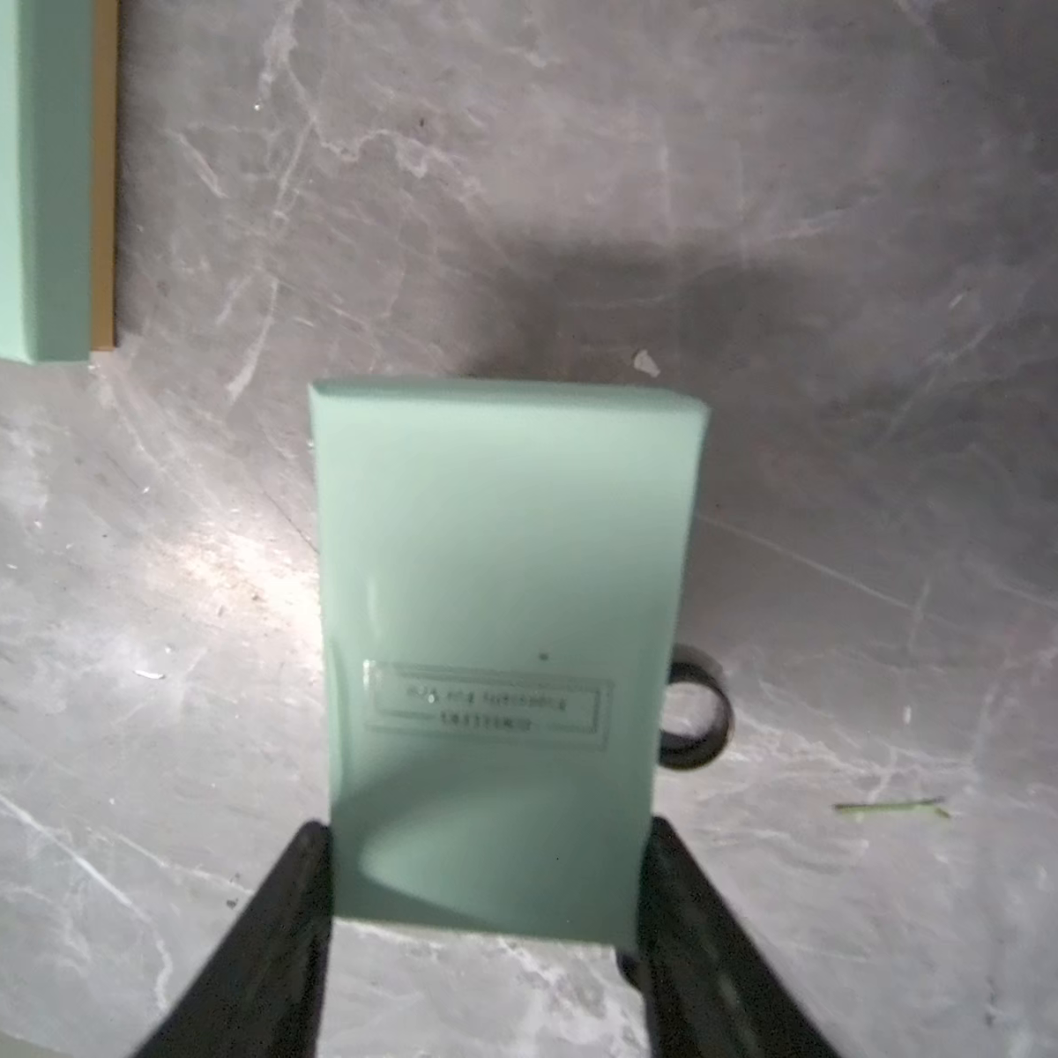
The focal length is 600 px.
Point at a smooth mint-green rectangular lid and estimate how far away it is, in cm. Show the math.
Location: (502, 497)
Opposite edges: (323, 633), (667, 672)
Apparent size = sqrt((667 - 323)^2 + (672 - 633)^2) = 346 px
True size ≈ 4.6 cm
Depth = focal length * true size / apparent size = 600 * 4.6 / 346 = 8.0 cm
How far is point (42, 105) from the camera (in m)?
0.10
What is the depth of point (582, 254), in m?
0.12
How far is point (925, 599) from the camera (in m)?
0.13
